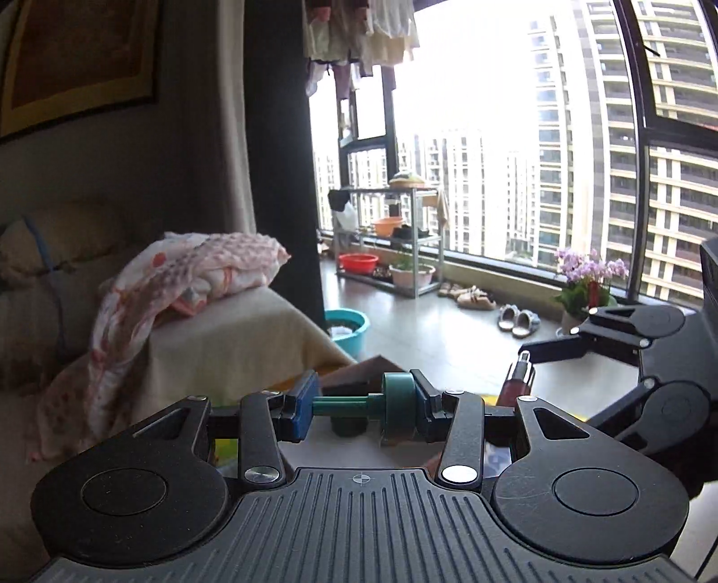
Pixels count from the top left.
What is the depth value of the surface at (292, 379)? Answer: The surface at (292, 379) appears at a camera distance of 21.4 in.
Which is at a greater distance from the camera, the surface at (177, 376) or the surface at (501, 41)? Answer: Of the surface at (177, 376) and the surface at (501, 41), the one sitting further away is the surface at (501, 41).
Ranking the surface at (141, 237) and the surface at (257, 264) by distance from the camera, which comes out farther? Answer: Of the surface at (141, 237) and the surface at (257, 264), the one farther from the camera is the surface at (141, 237).
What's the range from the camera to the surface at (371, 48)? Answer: The depth at the surface at (371, 48) is 60.0 in.
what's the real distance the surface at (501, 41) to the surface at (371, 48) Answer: Measured point to point, the surface at (501, 41) and the surface at (371, 48) are 37.3 in apart.
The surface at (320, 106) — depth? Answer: In camera coordinates, the surface at (320, 106) has a depth of 120.4 in.
